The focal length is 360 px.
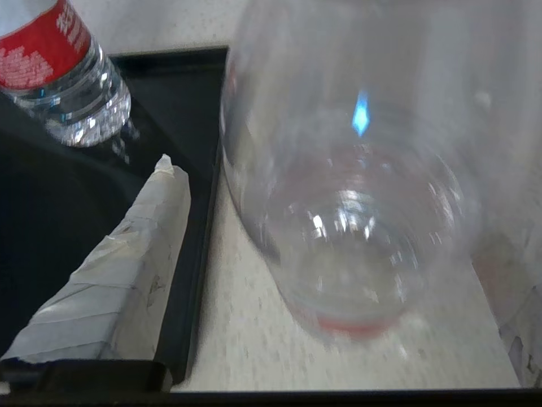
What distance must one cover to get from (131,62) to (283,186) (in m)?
0.175

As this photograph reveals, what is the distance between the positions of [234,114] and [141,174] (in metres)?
0.073

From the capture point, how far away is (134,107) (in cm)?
27.5

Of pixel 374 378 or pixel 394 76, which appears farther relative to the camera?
pixel 394 76

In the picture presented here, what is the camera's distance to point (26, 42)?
20.4cm

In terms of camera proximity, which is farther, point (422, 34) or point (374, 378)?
point (422, 34)

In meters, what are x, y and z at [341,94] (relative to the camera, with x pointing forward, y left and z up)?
(0.237, -0.046, 0.071)

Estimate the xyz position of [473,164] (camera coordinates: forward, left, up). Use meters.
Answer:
(0.207, -0.120, 0.023)

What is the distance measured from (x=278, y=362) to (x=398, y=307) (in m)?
0.065

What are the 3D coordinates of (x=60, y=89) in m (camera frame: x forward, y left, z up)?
(0.231, 0.130, 0.070)

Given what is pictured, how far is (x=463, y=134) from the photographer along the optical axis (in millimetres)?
212

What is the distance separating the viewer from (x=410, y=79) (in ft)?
0.778

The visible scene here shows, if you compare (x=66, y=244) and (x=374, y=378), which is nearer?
(x=374, y=378)

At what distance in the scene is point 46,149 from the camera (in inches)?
10.52

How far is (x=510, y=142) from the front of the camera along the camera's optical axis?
217 mm

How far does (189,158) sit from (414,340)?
17.2cm

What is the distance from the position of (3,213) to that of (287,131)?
19.5 cm

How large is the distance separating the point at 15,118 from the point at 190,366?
0.777 ft

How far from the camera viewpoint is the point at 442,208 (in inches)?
7.34

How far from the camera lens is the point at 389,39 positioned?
25.5cm

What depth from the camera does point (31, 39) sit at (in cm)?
20.4
